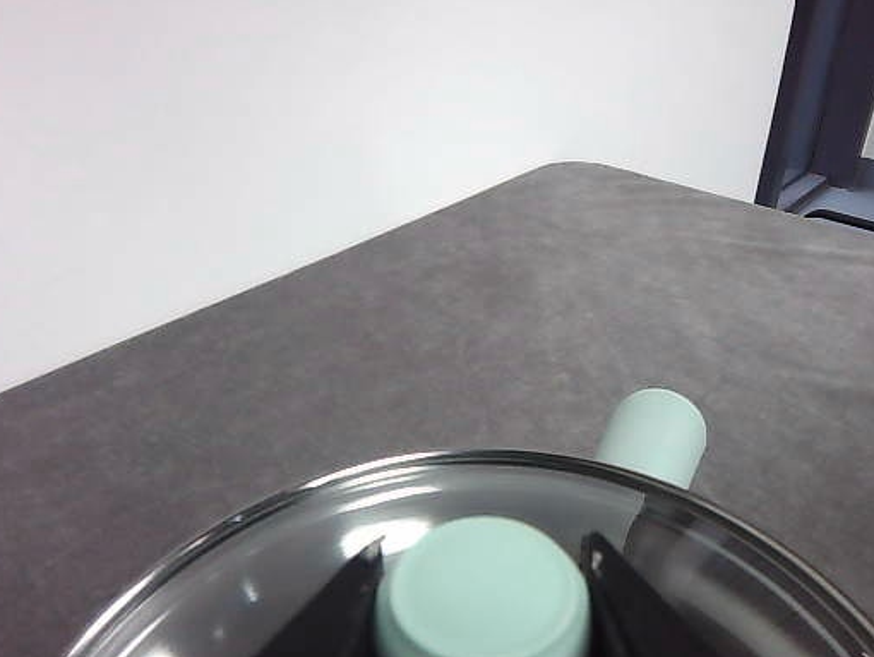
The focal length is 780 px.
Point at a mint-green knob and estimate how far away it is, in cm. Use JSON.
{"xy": [482, 604], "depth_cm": 10.4}
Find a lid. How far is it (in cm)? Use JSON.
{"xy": [185, 626], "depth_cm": 15.5}
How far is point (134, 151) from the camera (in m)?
0.481
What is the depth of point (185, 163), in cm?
51.0
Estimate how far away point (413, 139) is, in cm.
66.5
